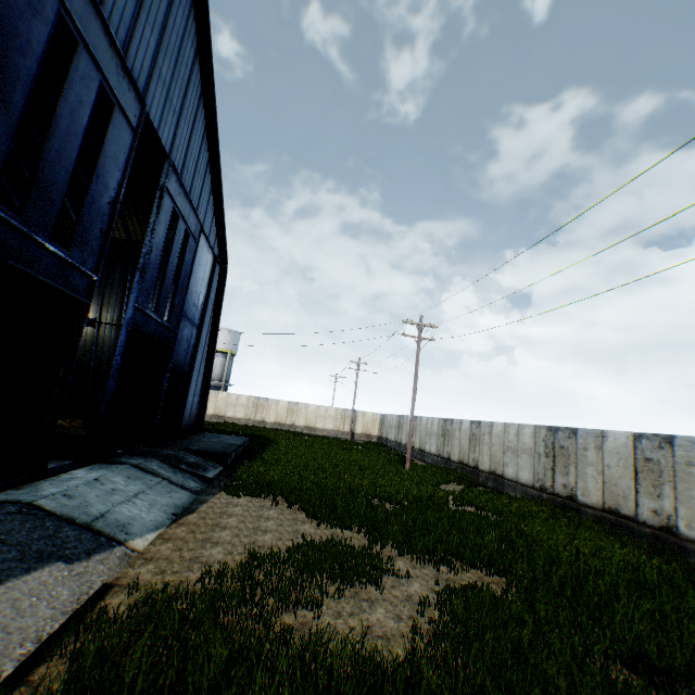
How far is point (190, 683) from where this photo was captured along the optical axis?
313 centimetres

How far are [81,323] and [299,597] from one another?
8387mm

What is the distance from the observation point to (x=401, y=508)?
39.3ft

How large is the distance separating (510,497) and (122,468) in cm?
1492

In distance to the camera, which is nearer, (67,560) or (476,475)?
(67,560)

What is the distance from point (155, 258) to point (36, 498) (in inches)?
334

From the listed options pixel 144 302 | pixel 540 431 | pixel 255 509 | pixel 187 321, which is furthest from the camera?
pixel 187 321

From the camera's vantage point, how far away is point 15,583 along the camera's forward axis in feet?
15.0

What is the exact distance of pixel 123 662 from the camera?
3.52m

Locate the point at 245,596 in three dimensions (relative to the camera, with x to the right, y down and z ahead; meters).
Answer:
(-1.58, 3.87, 5.40)

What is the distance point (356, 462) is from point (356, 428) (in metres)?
22.7

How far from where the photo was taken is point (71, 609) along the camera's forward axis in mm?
4480

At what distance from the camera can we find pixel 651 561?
9.20m

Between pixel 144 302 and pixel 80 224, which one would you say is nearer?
pixel 80 224

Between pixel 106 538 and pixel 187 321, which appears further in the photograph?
pixel 187 321

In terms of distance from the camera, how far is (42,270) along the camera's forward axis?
738cm

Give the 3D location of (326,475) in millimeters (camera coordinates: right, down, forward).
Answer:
(-974, 5866, 15977)

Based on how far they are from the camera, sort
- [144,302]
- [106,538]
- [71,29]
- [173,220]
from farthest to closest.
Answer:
[173,220] → [144,302] → [71,29] → [106,538]

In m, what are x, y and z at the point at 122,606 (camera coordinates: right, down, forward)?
(-3.23, 3.72, 4.99)

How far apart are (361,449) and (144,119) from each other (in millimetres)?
27618

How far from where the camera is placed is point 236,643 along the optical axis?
4.07 metres

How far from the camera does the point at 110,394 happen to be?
430 inches

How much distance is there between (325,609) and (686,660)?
5250mm
